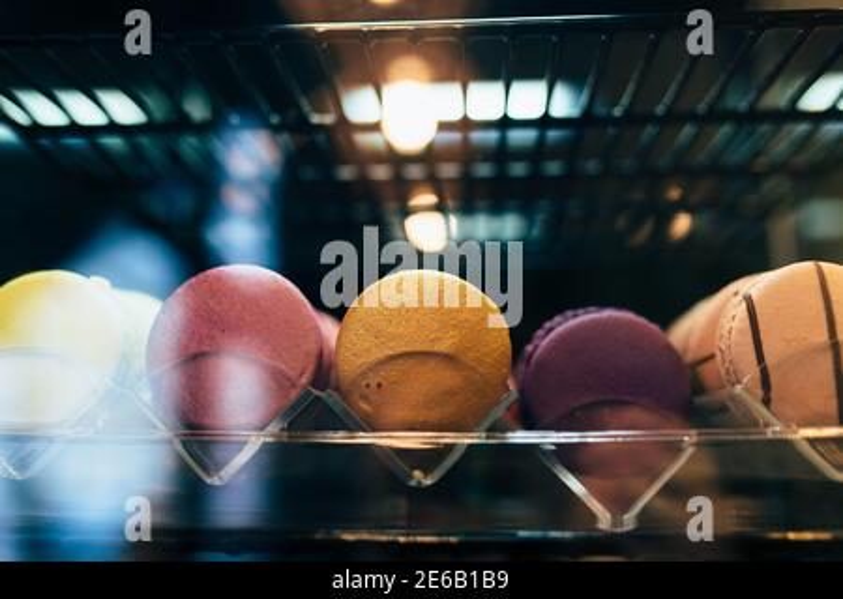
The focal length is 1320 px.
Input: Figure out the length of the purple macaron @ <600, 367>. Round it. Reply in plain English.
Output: Somewhere around 4 centimetres.
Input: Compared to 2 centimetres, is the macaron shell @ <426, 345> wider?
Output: yes
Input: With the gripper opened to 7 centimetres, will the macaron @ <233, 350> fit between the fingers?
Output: yes
